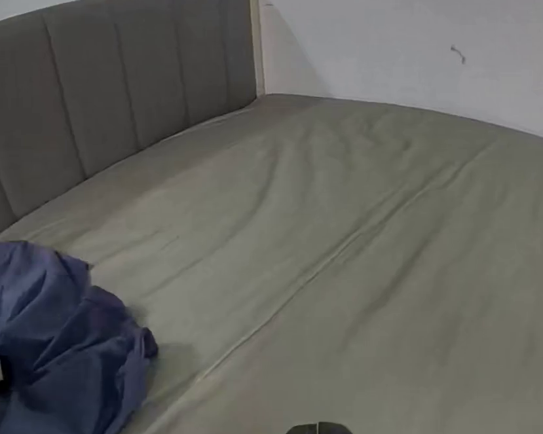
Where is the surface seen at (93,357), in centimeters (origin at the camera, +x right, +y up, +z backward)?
(-16.0, -11.7, -29.0)

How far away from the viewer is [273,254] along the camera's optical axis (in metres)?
0.42

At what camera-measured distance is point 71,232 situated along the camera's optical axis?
0.52 m

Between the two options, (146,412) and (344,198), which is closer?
(146,412)

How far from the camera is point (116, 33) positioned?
681 mm

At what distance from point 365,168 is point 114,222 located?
1.332ft

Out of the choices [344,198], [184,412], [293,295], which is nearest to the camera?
[184,412]

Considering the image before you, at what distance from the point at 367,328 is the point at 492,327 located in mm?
123

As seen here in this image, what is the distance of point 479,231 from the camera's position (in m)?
0.43

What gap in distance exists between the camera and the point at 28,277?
40.3 centimetres

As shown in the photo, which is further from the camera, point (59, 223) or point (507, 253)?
point (59, 223)

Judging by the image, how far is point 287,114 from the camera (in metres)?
0.92

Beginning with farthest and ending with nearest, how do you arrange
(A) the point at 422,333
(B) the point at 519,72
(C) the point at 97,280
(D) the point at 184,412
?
1. (B) the point at 519,72
2. (C) the point at 97,280
3. (A) the point at 422,333
4. (D) the point at 184,412

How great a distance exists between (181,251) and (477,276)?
34.5 centimetres

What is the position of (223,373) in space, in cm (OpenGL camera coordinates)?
(-4.2, -12.8, -28.9)

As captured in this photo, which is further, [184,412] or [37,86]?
[37,86]

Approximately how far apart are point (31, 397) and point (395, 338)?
336 mm

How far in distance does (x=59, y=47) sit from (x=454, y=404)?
0.79 metres

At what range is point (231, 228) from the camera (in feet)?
1.57

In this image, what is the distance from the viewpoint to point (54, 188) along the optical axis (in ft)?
2.15

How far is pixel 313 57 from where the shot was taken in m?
1.05

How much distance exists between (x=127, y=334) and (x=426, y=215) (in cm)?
38.7

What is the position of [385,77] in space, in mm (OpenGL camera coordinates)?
(303, 395, -962)
